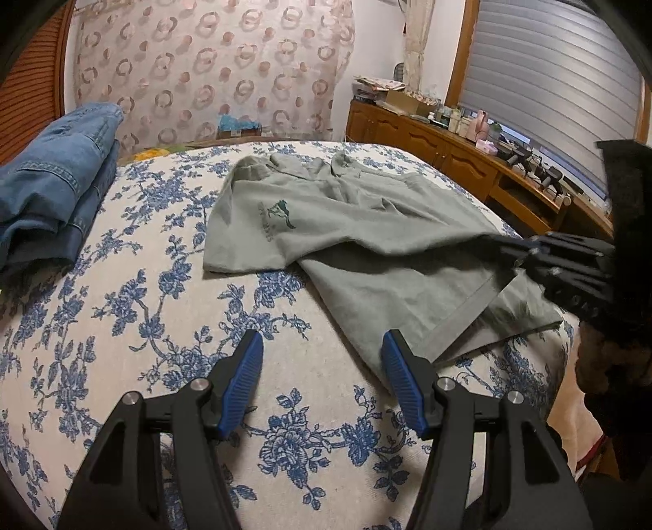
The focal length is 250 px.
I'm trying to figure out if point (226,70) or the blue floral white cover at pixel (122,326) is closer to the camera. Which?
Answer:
The blue floral white cover at pixel (122,326) is closer.
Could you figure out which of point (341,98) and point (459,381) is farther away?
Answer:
That would be point (341,98).
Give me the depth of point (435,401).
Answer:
I'd say 2.7 inches.
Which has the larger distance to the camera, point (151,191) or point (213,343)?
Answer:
point (151,191)
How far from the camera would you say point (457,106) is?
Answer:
About 57.4 inches from the camera.
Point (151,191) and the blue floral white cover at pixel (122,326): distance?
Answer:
Around 7.1 inches.
